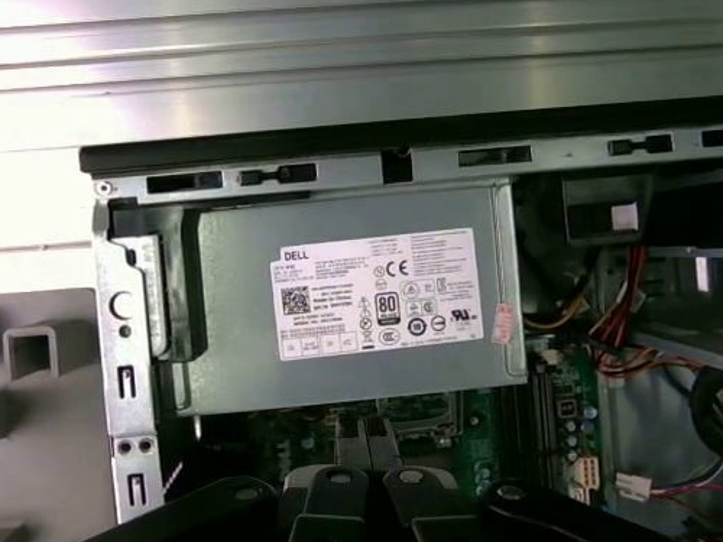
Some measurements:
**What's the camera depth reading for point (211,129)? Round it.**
36 centimeters or so.

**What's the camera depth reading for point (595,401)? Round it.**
37 centimeters or so.

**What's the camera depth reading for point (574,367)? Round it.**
37 centimeters or so.

